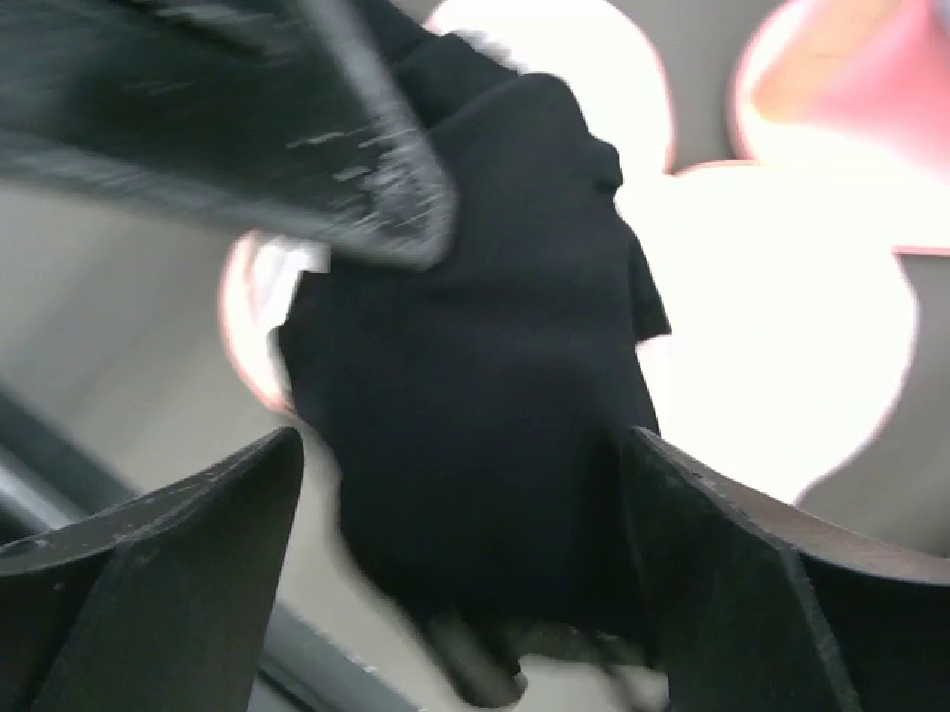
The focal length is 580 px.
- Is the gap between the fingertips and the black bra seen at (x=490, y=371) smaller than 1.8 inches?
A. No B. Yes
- B
